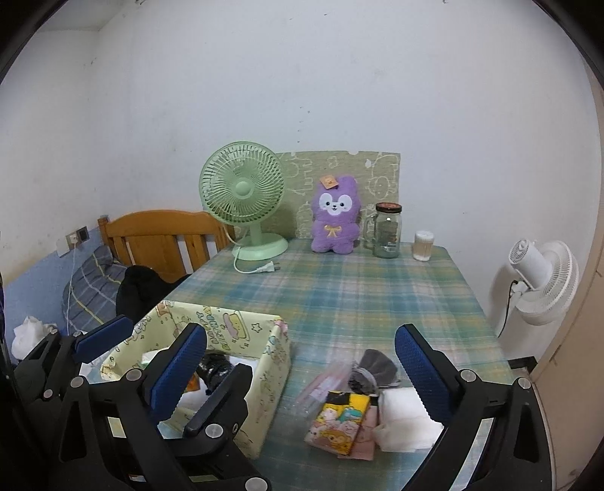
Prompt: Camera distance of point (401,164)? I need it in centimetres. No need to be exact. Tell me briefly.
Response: Point (401,164) sits 59 centimetres from the camera.

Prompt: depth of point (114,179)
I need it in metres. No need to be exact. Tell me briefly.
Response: Measured from the camera, point (114,179) is 0.86 metres away.

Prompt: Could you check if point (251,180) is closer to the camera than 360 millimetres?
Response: no

